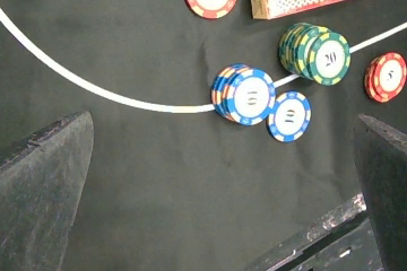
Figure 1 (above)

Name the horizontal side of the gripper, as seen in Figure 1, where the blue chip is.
right
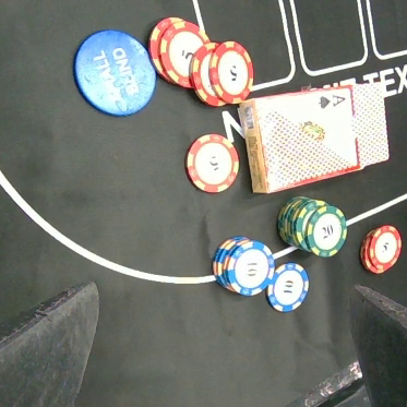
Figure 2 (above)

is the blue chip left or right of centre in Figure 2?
right
